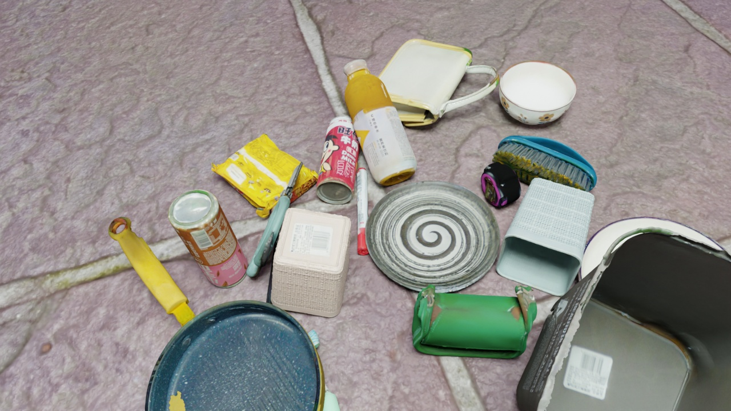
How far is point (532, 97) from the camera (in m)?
0.785
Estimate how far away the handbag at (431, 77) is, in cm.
84.0
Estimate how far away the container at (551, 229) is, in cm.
65.6
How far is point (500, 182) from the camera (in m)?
0.703
